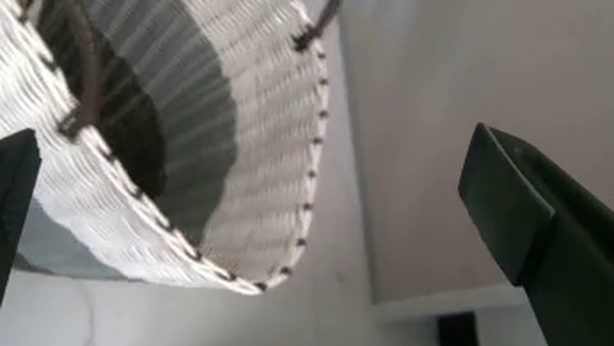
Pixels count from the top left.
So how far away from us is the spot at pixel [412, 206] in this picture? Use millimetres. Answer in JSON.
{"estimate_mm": 1215}
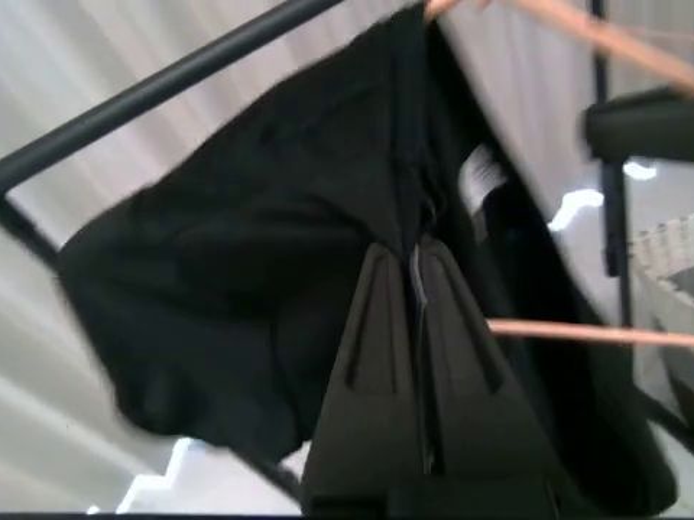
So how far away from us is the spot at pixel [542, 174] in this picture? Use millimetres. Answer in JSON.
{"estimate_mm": 1567}
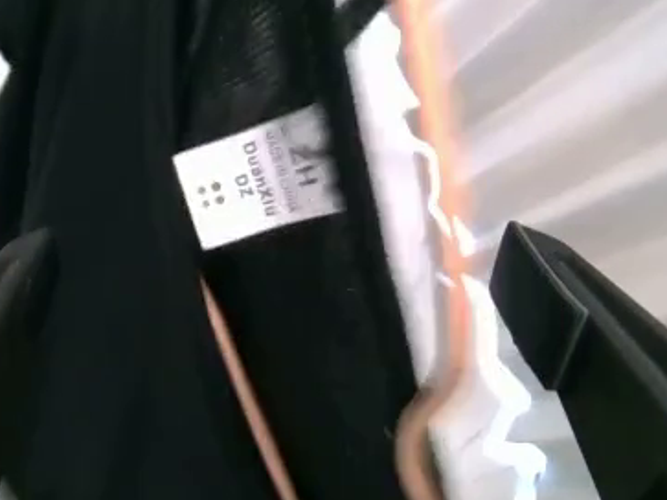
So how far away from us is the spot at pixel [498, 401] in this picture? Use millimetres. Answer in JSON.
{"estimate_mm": 1450}
